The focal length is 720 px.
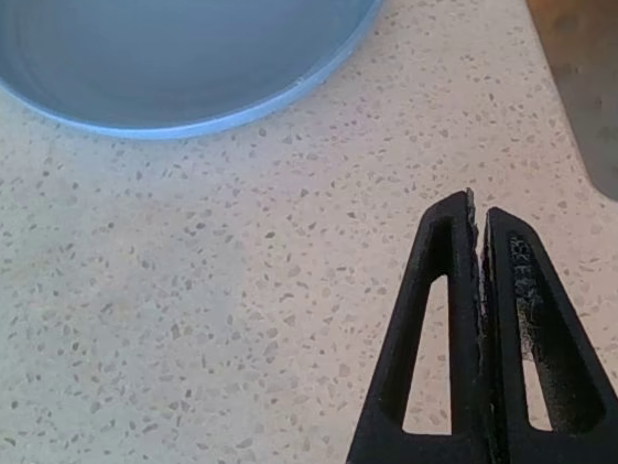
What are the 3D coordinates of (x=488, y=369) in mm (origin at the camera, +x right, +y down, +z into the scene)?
(24, 19, 94)

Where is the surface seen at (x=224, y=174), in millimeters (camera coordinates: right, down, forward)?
(-35, -25, 317)

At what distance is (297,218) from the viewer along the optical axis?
0.301 meters

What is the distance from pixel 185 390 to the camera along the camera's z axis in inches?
10.78

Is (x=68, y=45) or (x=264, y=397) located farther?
(x=68, y=45)

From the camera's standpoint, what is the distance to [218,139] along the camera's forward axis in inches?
12.84

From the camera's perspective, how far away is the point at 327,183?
307mm

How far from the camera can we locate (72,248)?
0.311m

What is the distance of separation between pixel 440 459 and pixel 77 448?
22.0 cm

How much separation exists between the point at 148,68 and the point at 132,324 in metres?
0.133

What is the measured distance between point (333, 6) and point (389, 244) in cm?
12.9

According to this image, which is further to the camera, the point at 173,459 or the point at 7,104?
the point at 7,104

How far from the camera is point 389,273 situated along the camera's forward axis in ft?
0.928

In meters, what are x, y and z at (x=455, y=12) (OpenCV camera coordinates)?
(0.072, -0.107, 0.343)

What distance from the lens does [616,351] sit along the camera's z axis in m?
0.253

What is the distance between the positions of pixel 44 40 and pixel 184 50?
67 mm

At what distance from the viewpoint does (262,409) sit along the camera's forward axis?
0.871 feet

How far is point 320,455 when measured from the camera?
25.4 centimetres

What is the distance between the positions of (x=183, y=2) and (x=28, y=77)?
0.085 metres

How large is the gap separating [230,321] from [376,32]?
0.515ft
